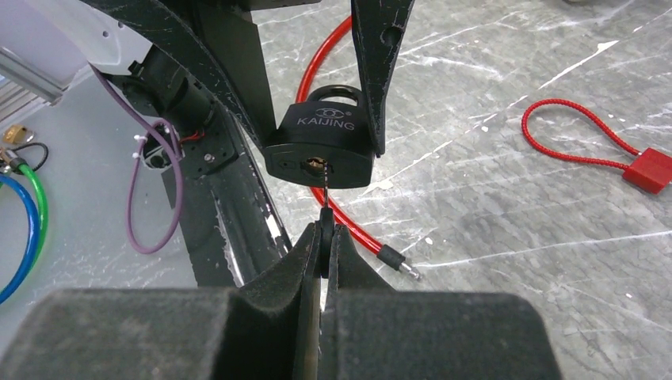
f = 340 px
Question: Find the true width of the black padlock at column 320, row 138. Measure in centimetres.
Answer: I'd say 5.2 cm.

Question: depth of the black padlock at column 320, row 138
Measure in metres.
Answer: The camera is 0.175 m from the black padlock at column 320, row 138.

